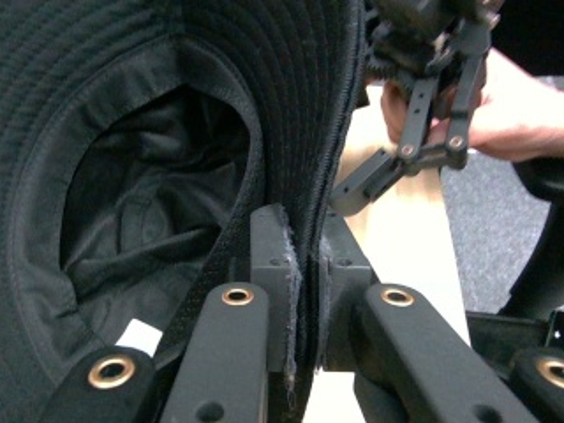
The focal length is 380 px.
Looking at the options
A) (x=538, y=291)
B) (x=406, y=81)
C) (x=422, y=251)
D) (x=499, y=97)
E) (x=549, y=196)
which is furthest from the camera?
(x=538, y=291)

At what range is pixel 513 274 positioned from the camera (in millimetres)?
1059

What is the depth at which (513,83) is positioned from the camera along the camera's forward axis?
248mm

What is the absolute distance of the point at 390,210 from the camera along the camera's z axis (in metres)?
0.292

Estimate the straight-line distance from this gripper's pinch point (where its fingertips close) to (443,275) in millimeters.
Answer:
184

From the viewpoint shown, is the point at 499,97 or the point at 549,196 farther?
the point at 549,196

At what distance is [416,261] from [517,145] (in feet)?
0.324

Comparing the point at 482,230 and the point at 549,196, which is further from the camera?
the point at 482,230

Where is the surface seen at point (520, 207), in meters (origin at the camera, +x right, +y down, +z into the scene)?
(0.721, -0.013, 1.196)

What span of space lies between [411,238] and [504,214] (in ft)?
3.493

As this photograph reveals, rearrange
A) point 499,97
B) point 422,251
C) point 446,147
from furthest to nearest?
point 422,251 > point 499,97 > point 446,147

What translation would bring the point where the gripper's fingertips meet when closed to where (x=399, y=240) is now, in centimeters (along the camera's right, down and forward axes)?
(8.0, 1.3, 16.2)

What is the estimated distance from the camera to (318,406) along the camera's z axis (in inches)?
8.12

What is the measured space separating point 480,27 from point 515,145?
8.5 centimetres

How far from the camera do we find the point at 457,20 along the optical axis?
0.210 m

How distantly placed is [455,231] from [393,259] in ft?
3.141

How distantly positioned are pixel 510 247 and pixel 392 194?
985 millimetres

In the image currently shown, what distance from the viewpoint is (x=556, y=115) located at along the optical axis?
253 millimetres

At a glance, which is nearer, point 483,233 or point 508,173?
point 483,233

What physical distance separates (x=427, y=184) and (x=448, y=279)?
84 millimetres

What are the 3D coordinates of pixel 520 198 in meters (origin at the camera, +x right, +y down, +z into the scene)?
(0.734, -0.041, 1.219)

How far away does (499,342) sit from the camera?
399mm

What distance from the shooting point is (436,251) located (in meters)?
0.273

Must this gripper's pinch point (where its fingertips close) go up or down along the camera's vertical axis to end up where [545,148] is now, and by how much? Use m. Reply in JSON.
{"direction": "up", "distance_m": 0.050}

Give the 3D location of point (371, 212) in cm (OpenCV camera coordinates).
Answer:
(6.6, 0.1, 28.9)

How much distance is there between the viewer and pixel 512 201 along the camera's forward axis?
1.206 metres
